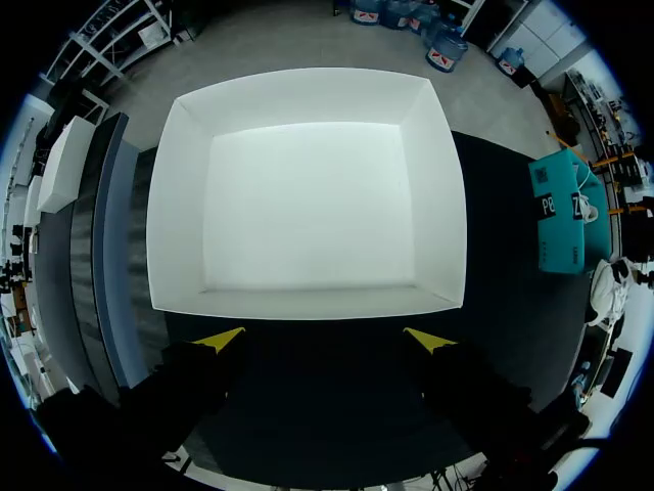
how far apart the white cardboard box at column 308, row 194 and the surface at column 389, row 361 0.329 metres
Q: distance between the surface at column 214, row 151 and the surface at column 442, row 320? 0.539 metres
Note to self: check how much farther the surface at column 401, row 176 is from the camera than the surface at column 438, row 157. 0.107 metres
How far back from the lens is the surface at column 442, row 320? 0.348 metres
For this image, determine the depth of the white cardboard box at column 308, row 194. 0.345 metres
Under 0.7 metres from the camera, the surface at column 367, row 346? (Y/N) Y
